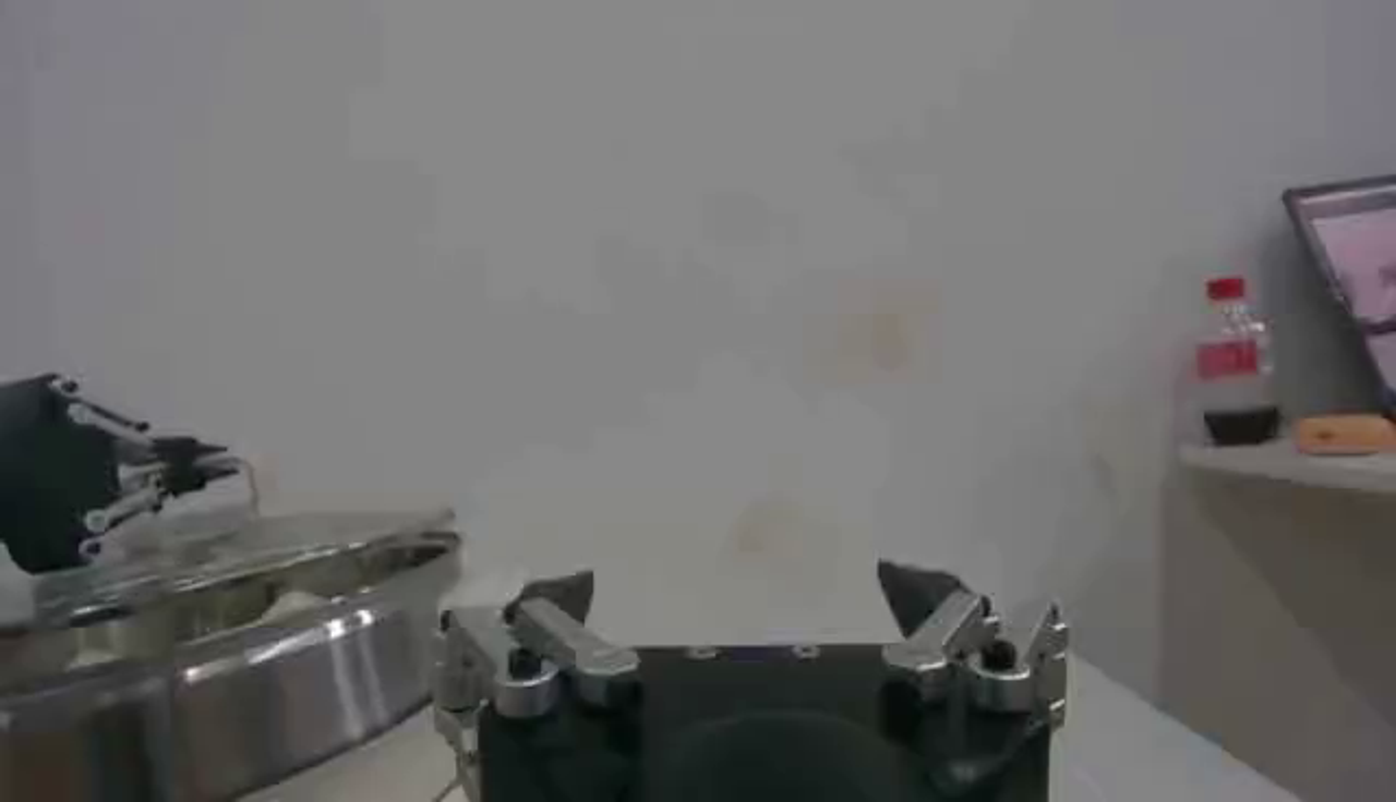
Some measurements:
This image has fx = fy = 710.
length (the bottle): 16.8 centimetres.
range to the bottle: 70.2 centimetres.
